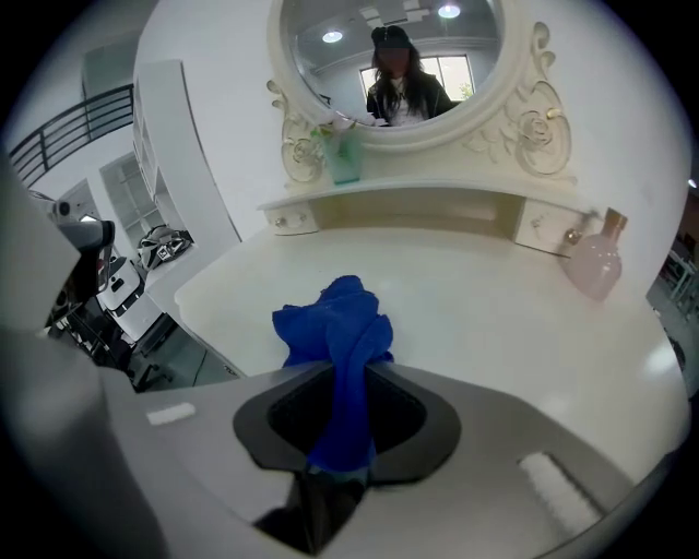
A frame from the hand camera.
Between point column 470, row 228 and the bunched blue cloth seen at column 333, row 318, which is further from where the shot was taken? point column 470, row 228
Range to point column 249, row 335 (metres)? 0.167 m
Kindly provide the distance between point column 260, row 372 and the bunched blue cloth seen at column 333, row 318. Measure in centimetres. 9.4 cm
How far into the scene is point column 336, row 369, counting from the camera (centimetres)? 9.5 cm
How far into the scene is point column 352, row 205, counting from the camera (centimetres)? 39.4 cm
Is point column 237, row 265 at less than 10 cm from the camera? no
